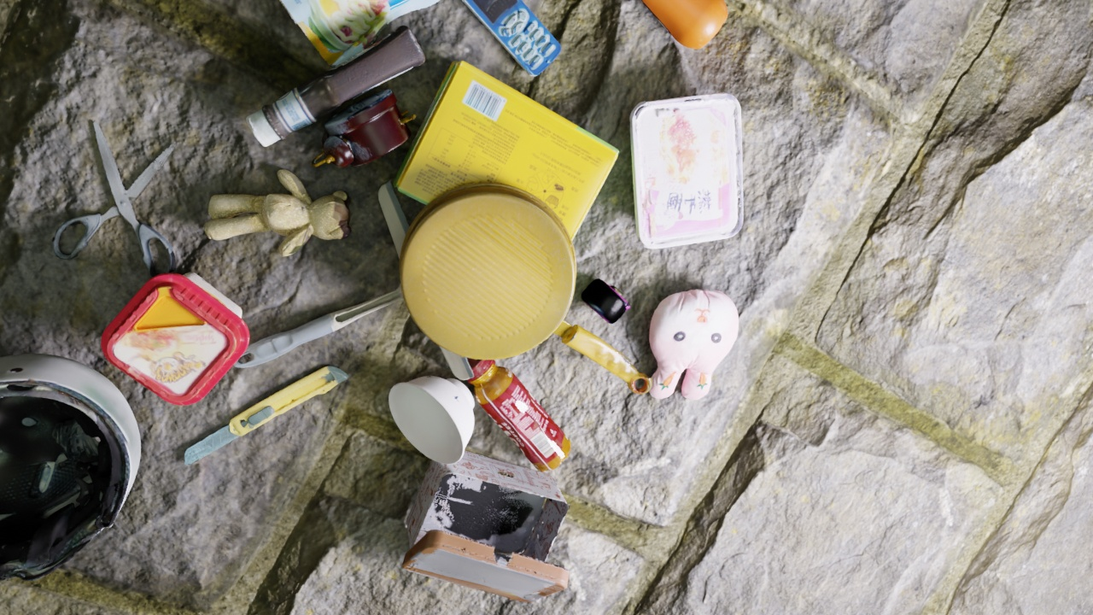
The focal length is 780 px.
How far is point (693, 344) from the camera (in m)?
0.993
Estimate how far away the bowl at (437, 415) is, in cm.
95.0
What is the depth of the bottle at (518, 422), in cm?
98.3
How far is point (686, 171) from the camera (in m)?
0.917
